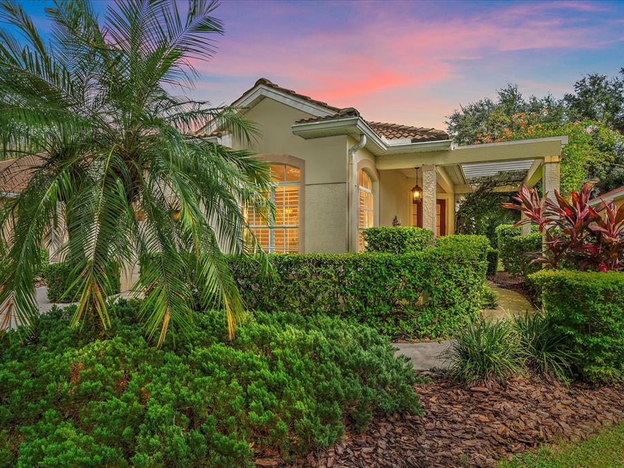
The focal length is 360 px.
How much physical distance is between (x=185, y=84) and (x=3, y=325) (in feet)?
10.8

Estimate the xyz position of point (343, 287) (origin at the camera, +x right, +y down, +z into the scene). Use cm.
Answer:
(52, 89, 590)

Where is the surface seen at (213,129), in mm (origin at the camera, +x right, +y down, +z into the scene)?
(-2489, -2651, 9014)

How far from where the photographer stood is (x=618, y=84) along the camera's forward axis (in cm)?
2611

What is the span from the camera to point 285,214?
28.4ft

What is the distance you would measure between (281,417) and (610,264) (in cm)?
483

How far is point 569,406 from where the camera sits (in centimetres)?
360

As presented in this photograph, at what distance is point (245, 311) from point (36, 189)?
9.47ft

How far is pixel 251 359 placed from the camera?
3.41m

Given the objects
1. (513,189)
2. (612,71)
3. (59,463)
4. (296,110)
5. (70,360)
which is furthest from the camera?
(612,71)

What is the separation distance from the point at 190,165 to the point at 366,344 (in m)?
2.80

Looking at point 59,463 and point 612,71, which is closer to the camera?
point 59,463

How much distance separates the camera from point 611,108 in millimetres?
26012

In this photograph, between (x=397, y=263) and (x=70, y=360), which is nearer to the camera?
(x=70, y=360)

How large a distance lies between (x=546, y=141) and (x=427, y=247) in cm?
422

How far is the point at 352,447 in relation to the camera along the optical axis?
2.93 meters

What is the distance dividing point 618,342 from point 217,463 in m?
4.37

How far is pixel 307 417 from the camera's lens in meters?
2.97

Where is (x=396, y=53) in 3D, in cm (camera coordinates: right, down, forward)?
(242, -519, 1024)

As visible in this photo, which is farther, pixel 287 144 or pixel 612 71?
pixel 612 71

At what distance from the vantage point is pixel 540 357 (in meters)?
4.34

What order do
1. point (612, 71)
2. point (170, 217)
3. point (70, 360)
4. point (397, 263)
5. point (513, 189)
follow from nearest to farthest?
point (70, 360), point (170, 217), point (397, 263), point (513, 189), point (612, 71)

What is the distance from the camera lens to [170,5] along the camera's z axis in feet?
12.9
